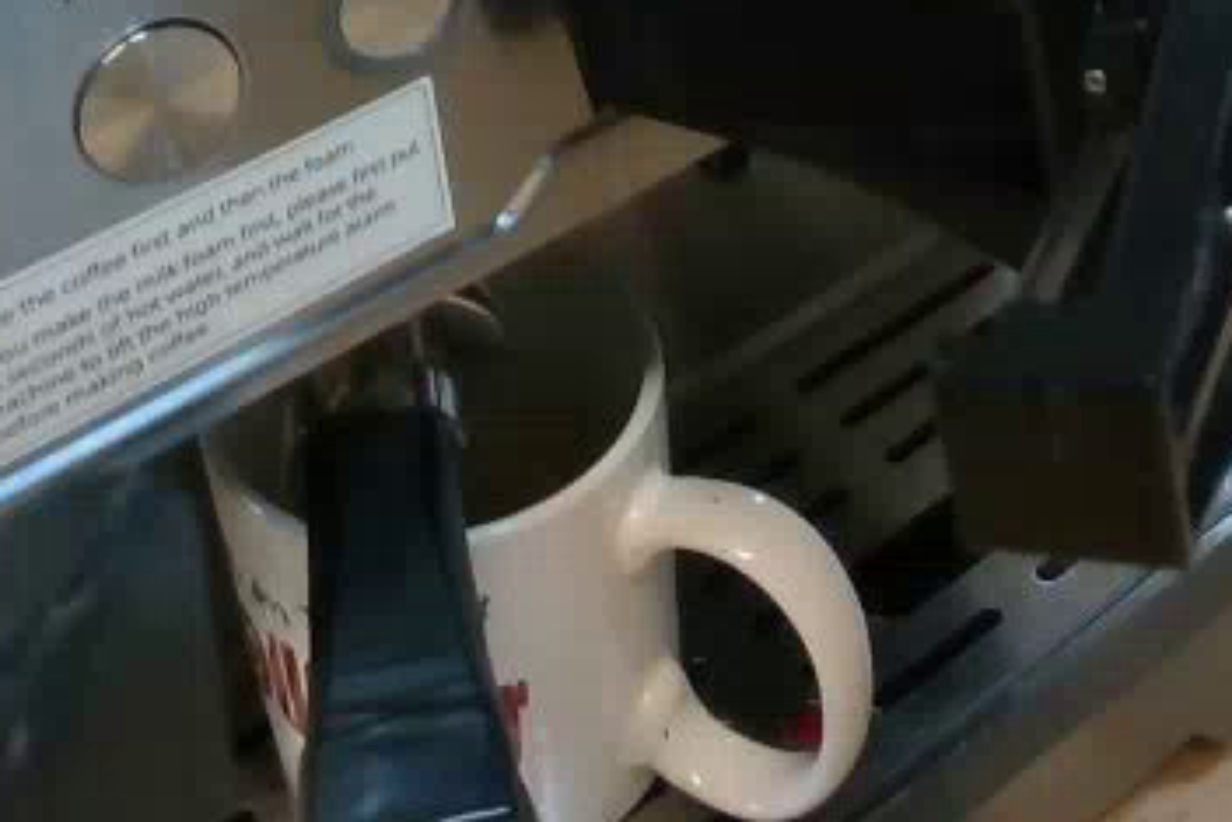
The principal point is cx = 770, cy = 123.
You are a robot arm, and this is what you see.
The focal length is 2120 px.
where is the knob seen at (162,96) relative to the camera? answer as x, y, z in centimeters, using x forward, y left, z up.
(23.1, 6.6, 0.3)

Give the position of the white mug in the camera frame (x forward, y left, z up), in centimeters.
(35.9, 3.3, -7.5)

